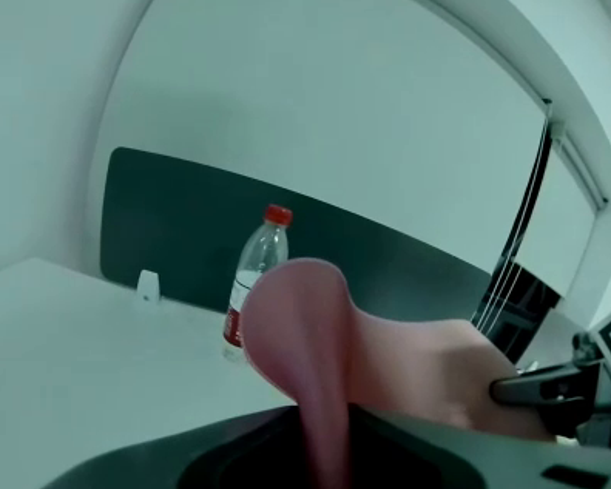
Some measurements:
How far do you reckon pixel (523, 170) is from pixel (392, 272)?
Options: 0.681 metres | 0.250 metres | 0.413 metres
0.681 metres
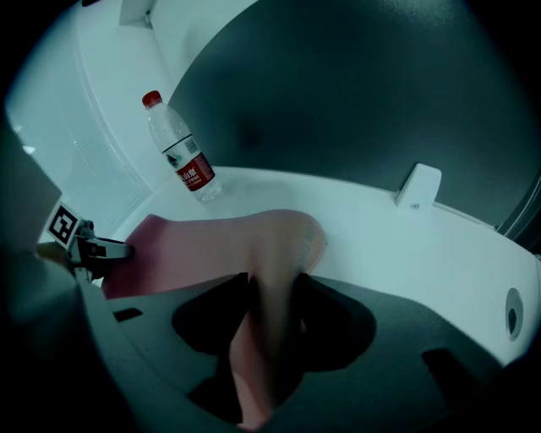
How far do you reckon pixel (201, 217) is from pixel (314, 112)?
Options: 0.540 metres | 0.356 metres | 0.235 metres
0.235 metres
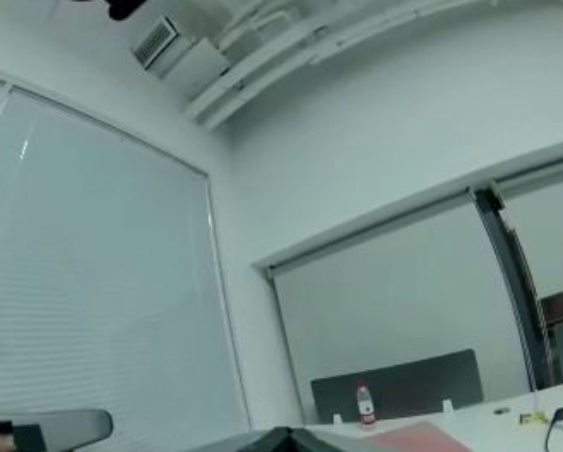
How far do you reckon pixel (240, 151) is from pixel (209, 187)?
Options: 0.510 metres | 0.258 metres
0.510 metres
